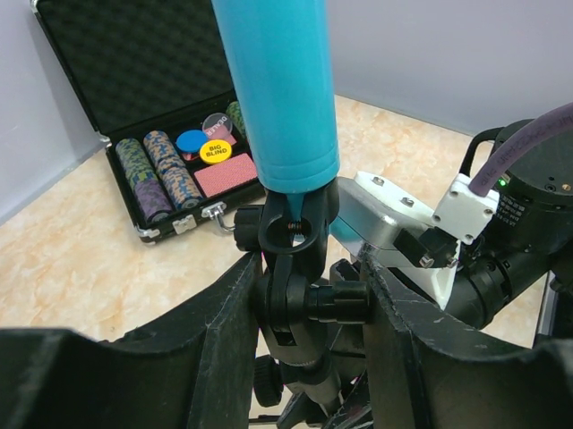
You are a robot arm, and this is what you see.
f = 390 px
Of pixel x=365, y=116 and the clip at pixel x=295, y=219, which sits deeper in the scene?
Answer: Pixel x=365, y=116
Of the held stand at pixel x=295, y=296 and pixel x=207, y=210, which sits deeper in the scene?
Answer: Pixel x=207, y=210
Of pixel x=8, y=297 and pixel x=345, y=223, which sits deeper in the scene?
Answer: Pixel x=8, y=297
Of pixel x=348, y=310 and pixel x=71, y=62, which sits deeper in the scene?
Answer: Pixel x=71, y=62
